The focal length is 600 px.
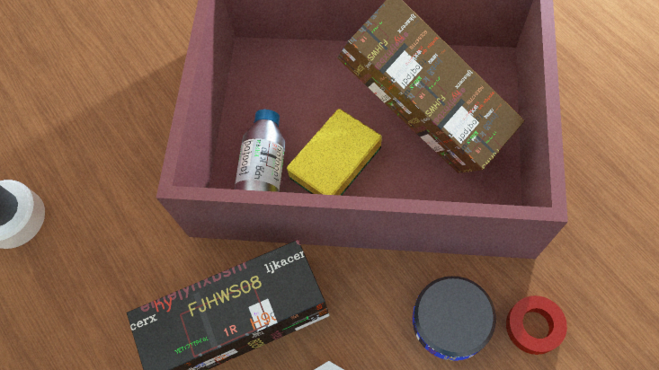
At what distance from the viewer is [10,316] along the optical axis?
68.6cm

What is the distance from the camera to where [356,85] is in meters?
0.780

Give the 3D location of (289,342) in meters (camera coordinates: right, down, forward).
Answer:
(-0.043, 0.172, 0.655)

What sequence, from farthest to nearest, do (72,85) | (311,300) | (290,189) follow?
(72,85) > (290,189) > (311,300)

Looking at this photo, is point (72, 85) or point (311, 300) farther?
point (72, 85)

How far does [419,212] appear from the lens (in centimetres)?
57.9

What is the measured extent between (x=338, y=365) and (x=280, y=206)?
0.188 metres

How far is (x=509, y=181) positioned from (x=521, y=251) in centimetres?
9.5

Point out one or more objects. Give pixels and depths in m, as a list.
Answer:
- box [430,87]: 0.627 m
- can [454,318]: 0.620 m

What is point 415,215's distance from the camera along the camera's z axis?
0.586m

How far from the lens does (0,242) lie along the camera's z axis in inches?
27.43

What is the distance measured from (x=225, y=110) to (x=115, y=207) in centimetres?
18.1

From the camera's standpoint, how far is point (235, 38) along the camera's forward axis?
2.696ft

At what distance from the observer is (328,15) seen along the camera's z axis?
2.510 ft

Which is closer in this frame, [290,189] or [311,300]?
[311,300]

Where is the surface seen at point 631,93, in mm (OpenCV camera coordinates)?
(378, -114, 754)

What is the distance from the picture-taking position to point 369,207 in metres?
0.584

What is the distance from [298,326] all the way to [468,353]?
0.180 metres
